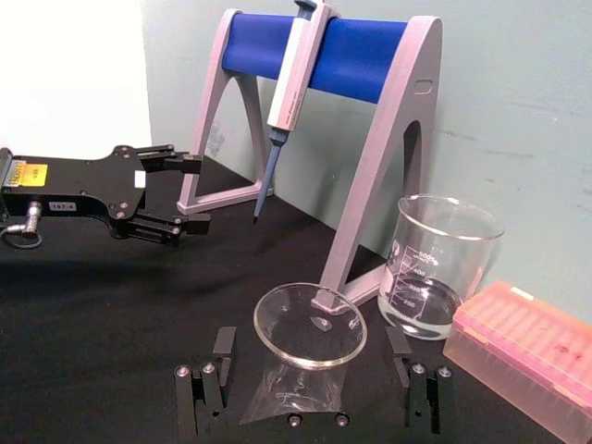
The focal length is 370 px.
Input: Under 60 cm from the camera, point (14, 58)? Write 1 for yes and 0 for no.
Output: 0
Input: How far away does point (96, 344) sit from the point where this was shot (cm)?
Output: 30.4 cm.
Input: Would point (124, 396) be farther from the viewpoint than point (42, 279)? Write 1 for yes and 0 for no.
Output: 0
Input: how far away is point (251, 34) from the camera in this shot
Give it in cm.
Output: 43.3 cm.
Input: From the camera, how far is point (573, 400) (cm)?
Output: 25.7 cm.
